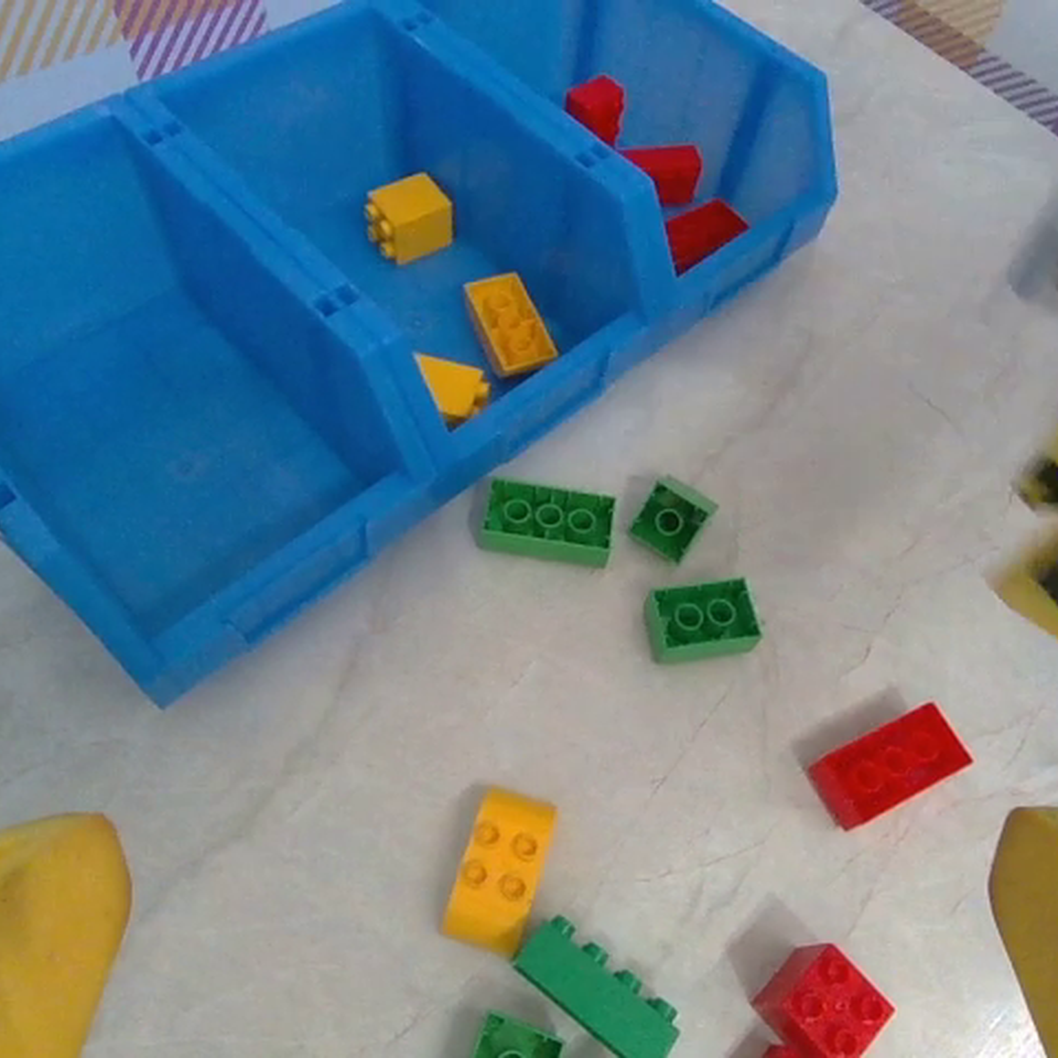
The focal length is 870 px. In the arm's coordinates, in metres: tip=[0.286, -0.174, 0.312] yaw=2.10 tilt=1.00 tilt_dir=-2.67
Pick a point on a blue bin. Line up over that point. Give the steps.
Blue bin: at (188, 578)
Where the gripper would land: (488, 1003)
Error right in the picture ≈ -0.150 m
Error up in the picture ≈ 0.180 m
Picture right, in the arm's axes = (cos(yaw), sin(yaw)) = (cos(2.10), sin(2.10)) = (-0.505, 0.863)
Picture up, in the arm's axes = (-sin(yaw), cos(yaw)) = (-0.863, -0.505)
Move = error right * picture right + error up * picture up = -0.150 * (-0.505, 0.863) + 0.180 * (-0.863, -0.505) = (-0.080, -0.220) m
Target = tip + move = (0.286, -0.174) + (-0.080, -0.220) = (0.206, -0.394) m
Distance to move = sqrt((-0.080)^2 + (-0.220)^2) = 0.234 m
Already lined up (within 0.02 m)? 0.234 >= 0.02, so no
